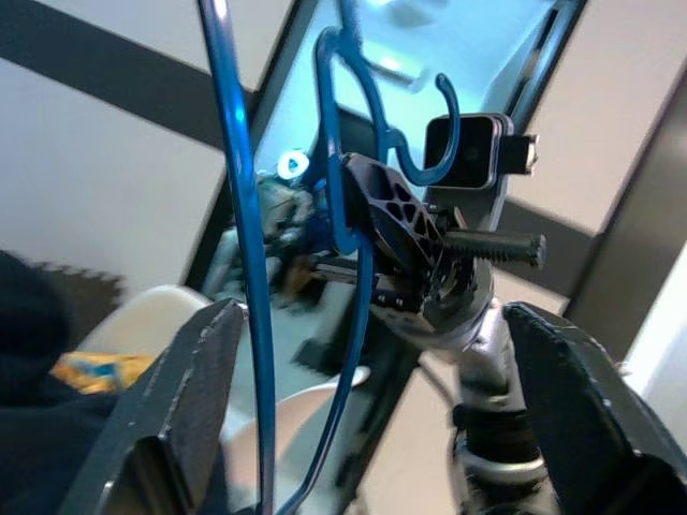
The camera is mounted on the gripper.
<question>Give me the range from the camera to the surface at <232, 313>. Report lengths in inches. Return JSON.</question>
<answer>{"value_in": 3.8}</answer>
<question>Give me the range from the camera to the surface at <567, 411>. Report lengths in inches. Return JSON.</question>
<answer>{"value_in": 3.1}</answer>
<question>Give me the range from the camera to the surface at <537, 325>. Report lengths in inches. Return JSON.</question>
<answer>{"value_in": 3.7}</answer>
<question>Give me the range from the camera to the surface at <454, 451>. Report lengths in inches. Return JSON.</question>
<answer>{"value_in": 12.1}</answer>
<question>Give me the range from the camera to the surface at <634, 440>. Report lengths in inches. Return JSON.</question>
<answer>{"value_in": 2.6}</answer>
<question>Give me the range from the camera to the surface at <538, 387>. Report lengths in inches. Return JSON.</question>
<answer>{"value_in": 3.7}</answer>
